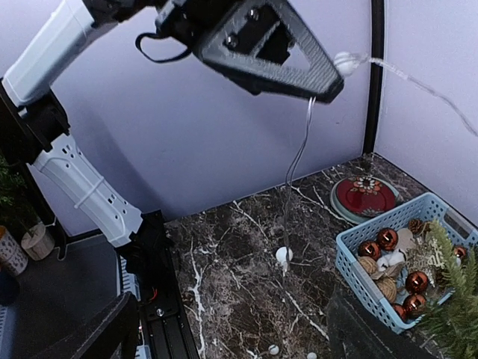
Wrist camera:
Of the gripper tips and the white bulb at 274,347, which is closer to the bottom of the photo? the white bulb at 274,347
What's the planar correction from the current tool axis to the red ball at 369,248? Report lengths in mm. 261 millimeters to the right, then 216 millimeters down
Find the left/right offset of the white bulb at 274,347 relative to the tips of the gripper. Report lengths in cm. 7 centimeters to the right
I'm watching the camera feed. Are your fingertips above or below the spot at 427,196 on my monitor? below
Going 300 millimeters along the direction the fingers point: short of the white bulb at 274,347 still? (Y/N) N
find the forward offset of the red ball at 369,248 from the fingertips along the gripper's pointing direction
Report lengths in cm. 27 centimeters
